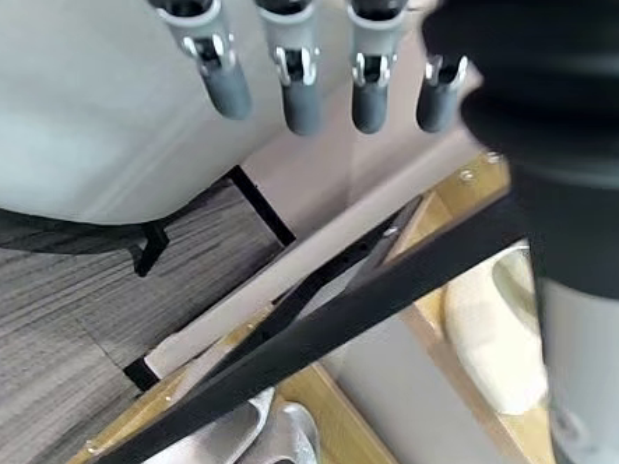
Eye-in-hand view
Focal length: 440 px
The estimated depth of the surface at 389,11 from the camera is 14 cm.
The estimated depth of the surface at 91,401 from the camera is 69 cm.
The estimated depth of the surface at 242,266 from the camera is 109 cm.
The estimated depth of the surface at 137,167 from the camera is 63 cm.
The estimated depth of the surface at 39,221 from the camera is 78 cm.
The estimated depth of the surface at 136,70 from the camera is 51 cm.
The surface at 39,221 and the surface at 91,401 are 31 cm apart.
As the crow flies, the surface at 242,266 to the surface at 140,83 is 62 cm.
